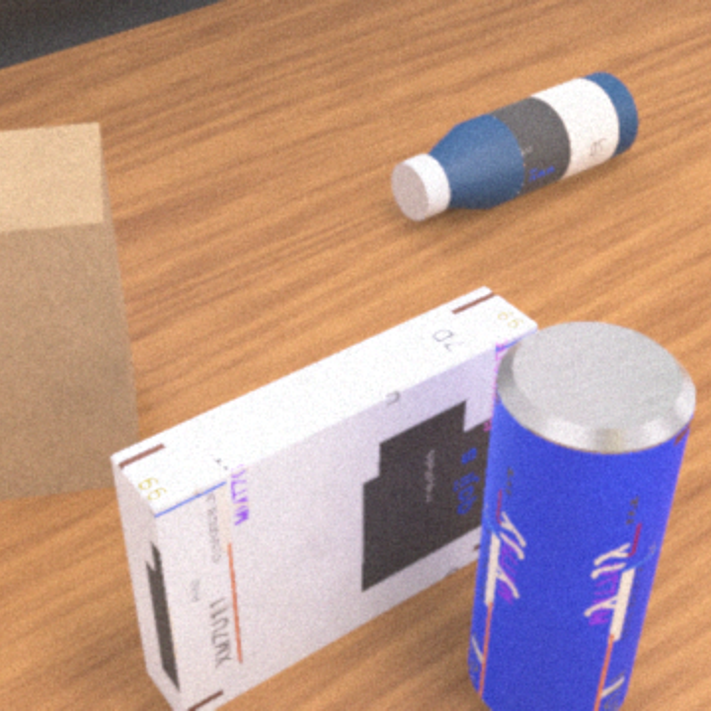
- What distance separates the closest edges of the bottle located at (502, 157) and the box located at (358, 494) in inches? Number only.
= 7
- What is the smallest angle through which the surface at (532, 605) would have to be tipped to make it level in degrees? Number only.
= 90
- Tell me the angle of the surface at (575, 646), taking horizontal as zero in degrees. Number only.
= 90
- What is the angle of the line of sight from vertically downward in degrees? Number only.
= 51
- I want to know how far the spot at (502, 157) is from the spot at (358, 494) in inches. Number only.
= 11
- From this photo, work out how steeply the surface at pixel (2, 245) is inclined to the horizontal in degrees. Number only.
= 90
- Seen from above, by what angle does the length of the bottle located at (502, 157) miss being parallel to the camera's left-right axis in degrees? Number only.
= 36
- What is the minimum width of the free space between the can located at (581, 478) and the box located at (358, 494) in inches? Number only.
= 1
